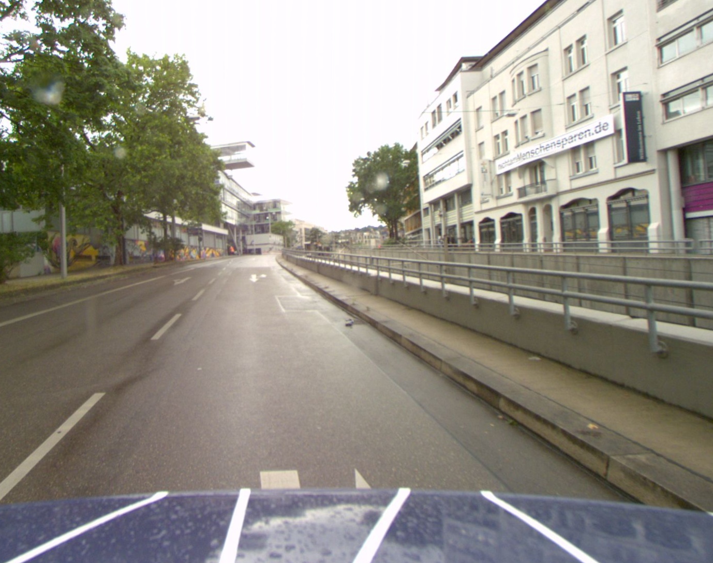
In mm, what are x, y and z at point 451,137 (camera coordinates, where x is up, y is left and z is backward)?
(15874, -9564, -54814)

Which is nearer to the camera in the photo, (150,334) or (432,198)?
(150,334)

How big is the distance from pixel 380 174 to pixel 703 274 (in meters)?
69.9

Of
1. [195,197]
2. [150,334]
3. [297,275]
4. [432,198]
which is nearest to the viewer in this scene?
[150,334]

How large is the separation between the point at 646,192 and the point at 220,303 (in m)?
27.8

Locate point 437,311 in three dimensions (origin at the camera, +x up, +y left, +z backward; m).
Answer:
(-0.50, -1.23, -8.65)

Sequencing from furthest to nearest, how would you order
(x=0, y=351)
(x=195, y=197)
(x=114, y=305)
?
(x=195, y=197) → (x=114, y=305) → (x=0, y=351)

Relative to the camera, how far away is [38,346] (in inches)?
299

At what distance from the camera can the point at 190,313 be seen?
11614mm

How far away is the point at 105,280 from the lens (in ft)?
70.4

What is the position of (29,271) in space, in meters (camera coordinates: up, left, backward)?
(0.51, 22.04, -27.50)

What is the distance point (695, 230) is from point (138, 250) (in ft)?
137

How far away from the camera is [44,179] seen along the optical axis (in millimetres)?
15477

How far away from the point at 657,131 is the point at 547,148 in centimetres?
822

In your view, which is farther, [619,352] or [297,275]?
[297,275]

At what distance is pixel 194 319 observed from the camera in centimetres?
1043

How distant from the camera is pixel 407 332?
817 cm

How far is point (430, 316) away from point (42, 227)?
3139 cm

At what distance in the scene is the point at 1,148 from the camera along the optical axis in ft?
57.6

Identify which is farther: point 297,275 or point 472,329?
point 297,275

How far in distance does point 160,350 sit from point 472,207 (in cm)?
4827

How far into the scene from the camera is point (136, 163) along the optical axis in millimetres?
22570

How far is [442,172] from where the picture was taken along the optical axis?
57.0 m
